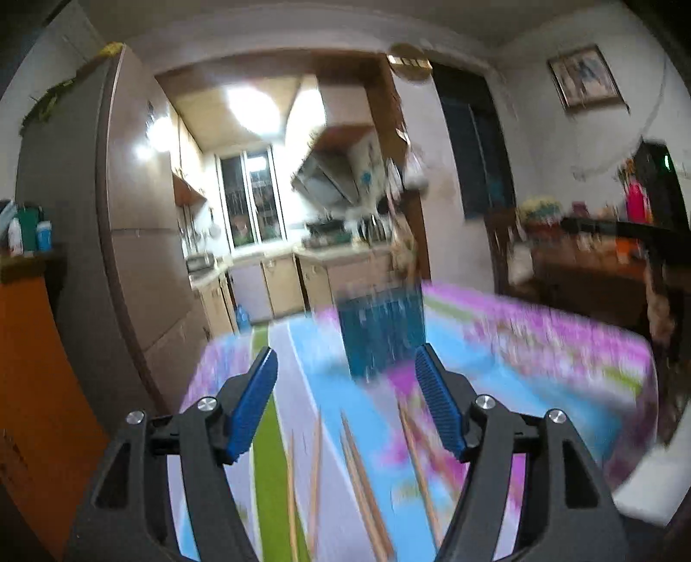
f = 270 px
(1) depth of the table @ column 540, row 346
[meters] Round it.
Solution: 0.4
(2) Find the distance between the big brown fridge @ column 143, row 242 and the camera. [meters] Round it.
Solution: 0.7
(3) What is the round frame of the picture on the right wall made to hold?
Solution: The frame on the right wall is rectangular, not round, and it holds a picture.
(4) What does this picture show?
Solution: A gripper with blue-padded fingers is over a table with a colourful striped and floral cover, holding chopstick-like sticks and a teal-blue holder, with a kitchen behind.
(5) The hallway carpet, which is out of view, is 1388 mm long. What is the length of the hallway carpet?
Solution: 1388 mm
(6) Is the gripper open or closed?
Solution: The gripper is open.
